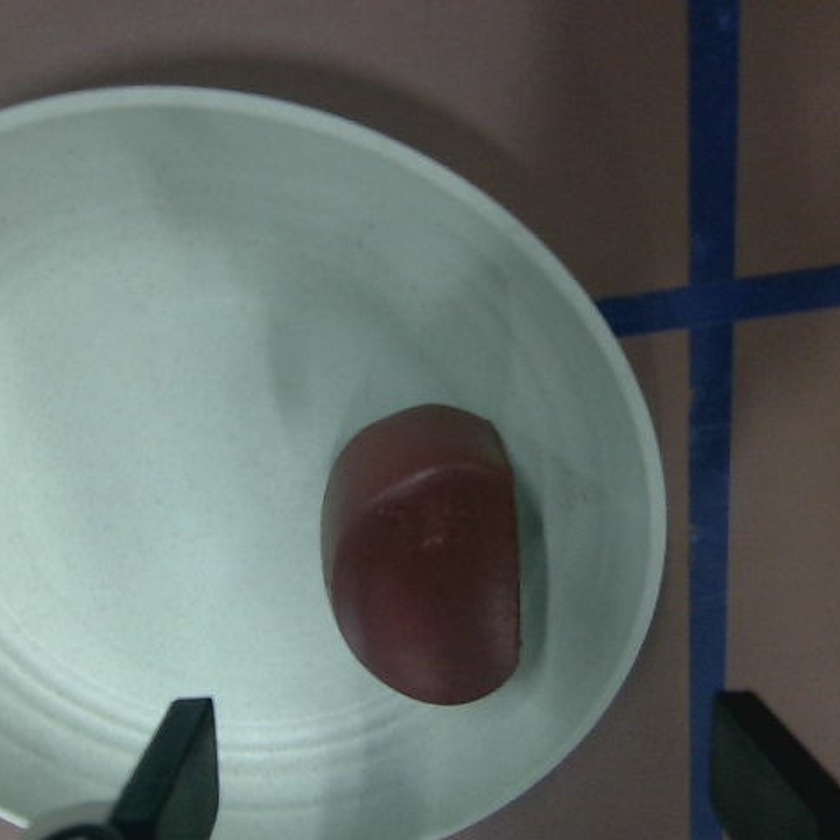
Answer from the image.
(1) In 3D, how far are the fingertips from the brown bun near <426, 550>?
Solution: 33 mm
